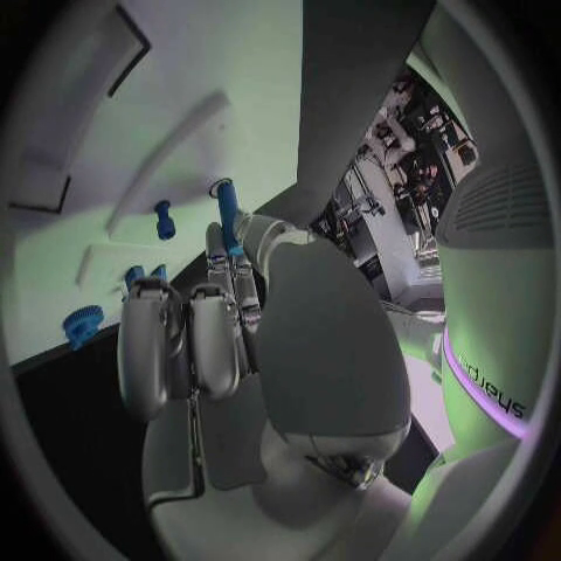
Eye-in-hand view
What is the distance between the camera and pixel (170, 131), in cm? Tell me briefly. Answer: Close to 5.6 centimeters.
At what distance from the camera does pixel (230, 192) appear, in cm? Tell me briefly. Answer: About 11.7 centimeters.
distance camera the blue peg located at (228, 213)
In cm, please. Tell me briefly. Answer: That's 11.8 centimeters.
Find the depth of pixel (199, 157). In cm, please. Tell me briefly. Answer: 8.2 centimeters, roughly.
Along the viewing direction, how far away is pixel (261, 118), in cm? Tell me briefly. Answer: Depth: 8.8 centimeters.
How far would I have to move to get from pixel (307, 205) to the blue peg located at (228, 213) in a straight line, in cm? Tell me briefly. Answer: ~30.0 centimeters
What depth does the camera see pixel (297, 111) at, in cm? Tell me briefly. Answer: Around 9.7 centimeters.
